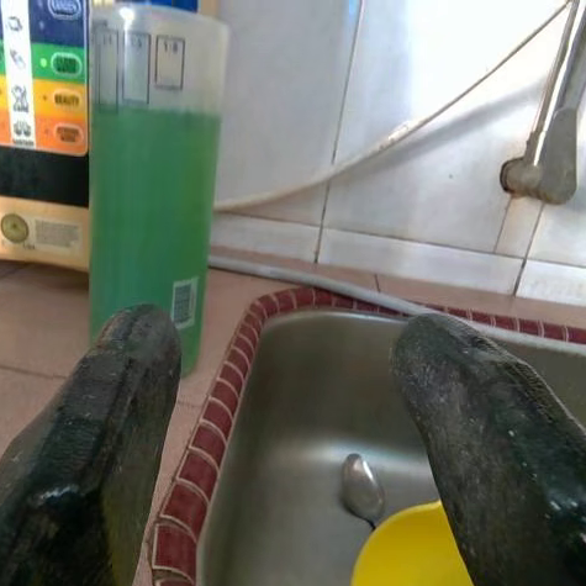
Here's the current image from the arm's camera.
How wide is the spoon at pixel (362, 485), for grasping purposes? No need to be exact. 36 millimetres
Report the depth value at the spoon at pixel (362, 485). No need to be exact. 407 millimetres
